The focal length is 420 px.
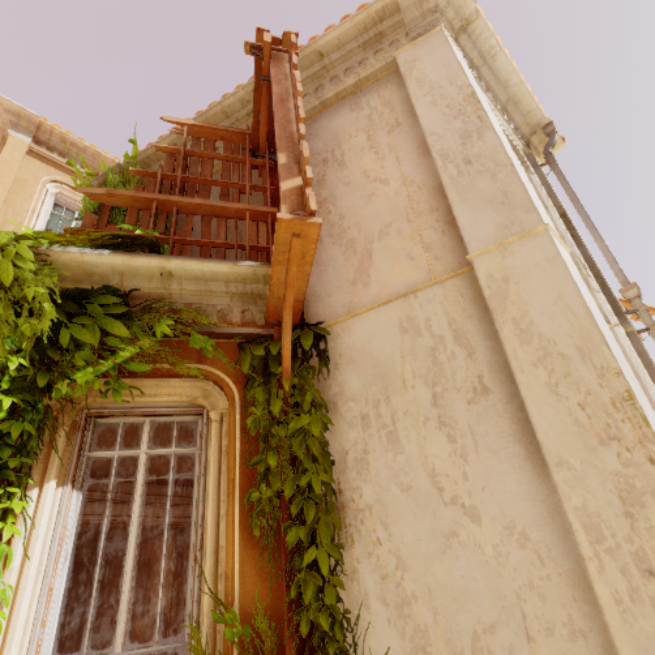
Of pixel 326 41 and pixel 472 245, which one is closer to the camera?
pixel 472 245

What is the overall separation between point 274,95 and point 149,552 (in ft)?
33.0

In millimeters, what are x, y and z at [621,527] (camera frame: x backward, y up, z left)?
(-2323, -1221, -1793)

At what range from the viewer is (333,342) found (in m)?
4.33

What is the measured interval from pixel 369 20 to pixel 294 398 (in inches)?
215

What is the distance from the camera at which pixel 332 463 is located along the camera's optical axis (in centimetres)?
363

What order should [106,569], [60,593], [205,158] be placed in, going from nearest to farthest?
[60,593], [205,158], [106,569]

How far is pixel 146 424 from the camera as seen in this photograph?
420 cm

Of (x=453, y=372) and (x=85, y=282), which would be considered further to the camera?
(x=85, y=282)

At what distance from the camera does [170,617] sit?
820 cm

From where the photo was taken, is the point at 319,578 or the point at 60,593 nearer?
the point at 319,578

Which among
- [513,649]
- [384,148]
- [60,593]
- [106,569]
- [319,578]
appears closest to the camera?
[513,649]

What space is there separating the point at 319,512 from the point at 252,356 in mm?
1708

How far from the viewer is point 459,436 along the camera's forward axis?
10.6 feet

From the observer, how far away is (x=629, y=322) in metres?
5.22

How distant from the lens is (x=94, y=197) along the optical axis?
16.9 ft

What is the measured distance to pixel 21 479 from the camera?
3.41 metres

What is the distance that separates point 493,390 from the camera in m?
3.27

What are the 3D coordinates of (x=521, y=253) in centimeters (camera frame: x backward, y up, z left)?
(-358, 63, -169)

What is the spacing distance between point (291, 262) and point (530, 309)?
81.1 inches

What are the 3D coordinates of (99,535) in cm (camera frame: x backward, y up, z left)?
(-1130, -563, 608)

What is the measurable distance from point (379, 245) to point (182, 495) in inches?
263

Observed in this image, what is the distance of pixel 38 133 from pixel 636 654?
1399 cm
